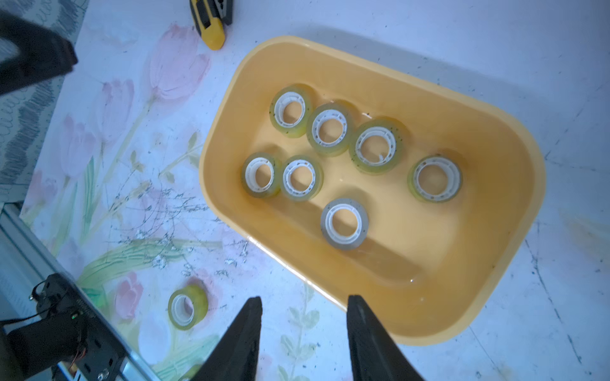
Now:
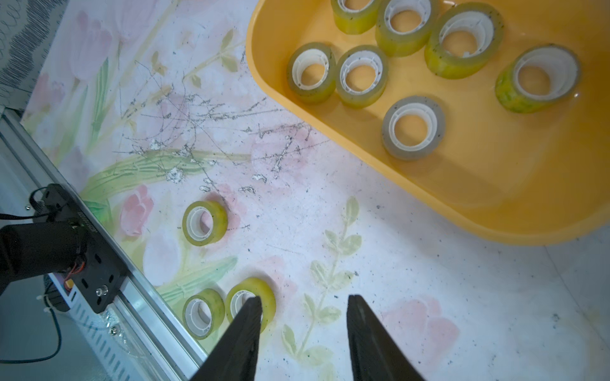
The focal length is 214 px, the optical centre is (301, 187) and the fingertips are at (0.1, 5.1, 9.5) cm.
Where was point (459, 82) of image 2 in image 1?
[379, 178]
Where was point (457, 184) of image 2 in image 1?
[387, 264]
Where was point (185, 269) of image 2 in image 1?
[175, 347]
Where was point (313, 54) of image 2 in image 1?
[261, 160]
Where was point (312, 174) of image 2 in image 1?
[273, 257]
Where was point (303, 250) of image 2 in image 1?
[273, 325]
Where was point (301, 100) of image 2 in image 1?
[254, 200]
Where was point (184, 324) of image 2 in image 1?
out of view
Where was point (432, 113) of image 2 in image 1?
[357, 212]
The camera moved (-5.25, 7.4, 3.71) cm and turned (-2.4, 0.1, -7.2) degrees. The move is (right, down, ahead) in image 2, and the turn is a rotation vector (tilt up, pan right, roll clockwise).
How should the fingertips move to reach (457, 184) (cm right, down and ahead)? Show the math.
Match in image 1: (387, 264)
Lens distortion: small
Corrected for the turn = (387, 264) rotated by (2.4, -0.1, 7.2) degrees = (376, 264)
Parallax in x = 376 - 457 = -81 px
Pixels from centre = 376 - 301 = 75 px
Depth = (focal length * move right - pixels from centre * move ahead) / parallax = (214 * (-5.25) - 75 * 3.71) / (-81) = (-1123.5 - 278.25) / (-81) = -1401.75 / (-81) = 17.3 cm
Right of the camera = (x - centre x) * depth / focal length = (457 - 301) * 17.3 / 214 = 12.6 cm
Down from the camera = (y - centre y) * depth / focal length = (184 - 187) * 17.3 / 214 = -0.2 cm
Offset = (right, down, depth) - fingertips = (12.6, -0.2, 17.3) - (0.1, 5.1, 9.5) = (12.5, -5.3, 7.8) cm
Would closing now pinch that exact spot? no
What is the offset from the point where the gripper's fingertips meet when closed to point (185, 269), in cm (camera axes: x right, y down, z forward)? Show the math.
Match in image 1: (175, 347)
Lens distortion: small, but non-square pixels can throw off triangulation
Estimated depth ≈ 25.7 cm
Right of the camera ≈ -14.0 cm
Down from the camera ≈ 9.2 cm
Offset = (right, down, depth) - fingertips = (-14.0, 9.2, 25.7) - (0.1, 5.1, 9.5) = (-14.1, 4.1, 16.2) cm
Would closing now pinch that exact spot? no
